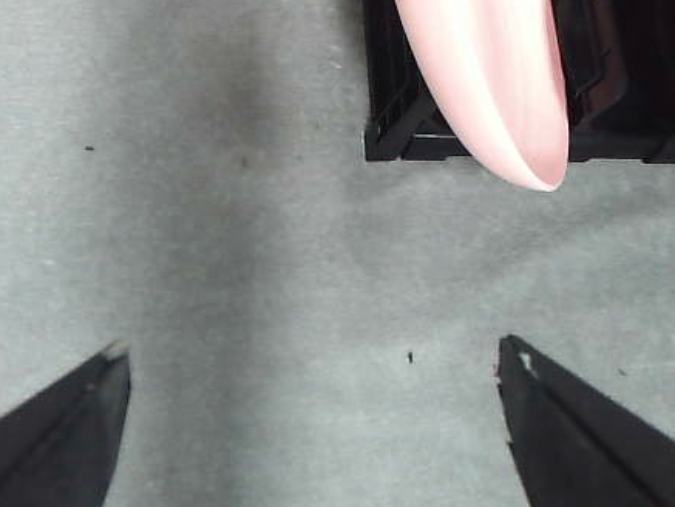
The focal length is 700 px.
> Give the vertical distance between the gripper's pointing direction and the pink plate @ (470, 61) in the hand-mounted camera view. Measure in mm.
Go 30 millimeters up.
> what sideways move puts the gripper in line with the pink plate @ (470, 61), in mm?
50 millimeters right or so.
> What's the along-axis gap between the gripper tips and the pink plate @ (470, 61), in mm?
Looks like 127 millimeters.
